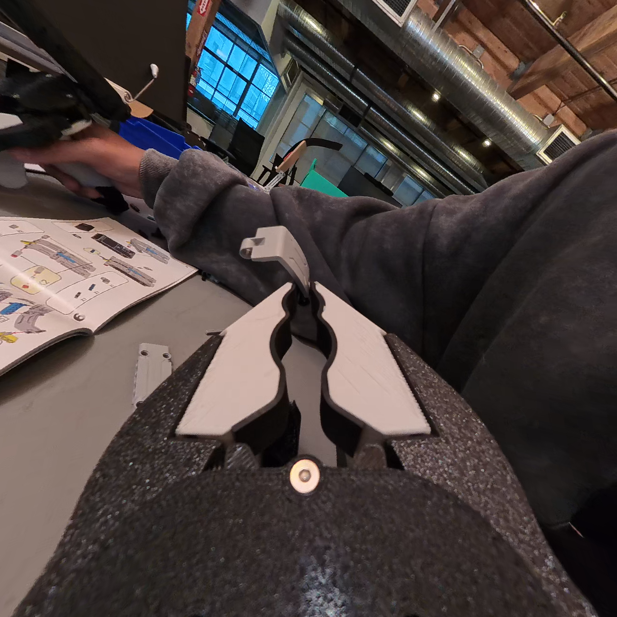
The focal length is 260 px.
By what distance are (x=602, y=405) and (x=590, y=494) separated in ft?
0.22

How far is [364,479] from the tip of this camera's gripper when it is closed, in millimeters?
113

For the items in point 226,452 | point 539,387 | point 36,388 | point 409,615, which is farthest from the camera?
point 539,387

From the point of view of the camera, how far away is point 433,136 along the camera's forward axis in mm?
4626

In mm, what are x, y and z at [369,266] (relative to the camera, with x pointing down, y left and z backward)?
(-56, -82, -350)

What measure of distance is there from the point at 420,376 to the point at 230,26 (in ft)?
23.40

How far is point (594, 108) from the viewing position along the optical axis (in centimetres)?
301.1

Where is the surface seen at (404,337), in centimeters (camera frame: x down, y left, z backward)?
(3.9, -12.9, -34.9)

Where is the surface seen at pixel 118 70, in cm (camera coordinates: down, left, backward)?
(-31.7, 25.4, -34.5)

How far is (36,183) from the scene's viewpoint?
1.043 feet

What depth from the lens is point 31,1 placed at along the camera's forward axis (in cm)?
20.8

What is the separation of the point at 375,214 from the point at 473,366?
0.23 m

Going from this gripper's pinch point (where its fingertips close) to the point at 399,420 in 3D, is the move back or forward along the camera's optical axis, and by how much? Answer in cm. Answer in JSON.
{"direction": "back", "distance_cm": 8.6}

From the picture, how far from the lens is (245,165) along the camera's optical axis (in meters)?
3.43

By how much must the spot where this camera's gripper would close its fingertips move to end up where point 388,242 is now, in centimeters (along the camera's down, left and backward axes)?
(-7.1, -10.4, -18.3)

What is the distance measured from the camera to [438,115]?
446.6 cm

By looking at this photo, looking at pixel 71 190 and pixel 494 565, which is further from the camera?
pixel 71 190

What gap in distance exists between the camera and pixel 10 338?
5.91 inches

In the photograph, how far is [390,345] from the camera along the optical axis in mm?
90

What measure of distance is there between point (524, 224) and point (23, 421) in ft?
1.39

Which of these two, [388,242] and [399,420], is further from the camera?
[388,242]

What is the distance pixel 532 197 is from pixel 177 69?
557mm

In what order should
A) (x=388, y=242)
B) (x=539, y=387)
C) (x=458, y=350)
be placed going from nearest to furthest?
1. (x=539, y=387)
2. (x=458, y=350)
3. (x=388, y=242)

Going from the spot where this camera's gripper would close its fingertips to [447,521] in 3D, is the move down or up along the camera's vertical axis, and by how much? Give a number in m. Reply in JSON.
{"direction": "down", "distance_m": 0.052}

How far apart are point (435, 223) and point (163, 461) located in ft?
1.11

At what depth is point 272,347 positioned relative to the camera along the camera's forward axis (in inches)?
3.51

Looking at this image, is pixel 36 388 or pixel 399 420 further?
pixel 36 388
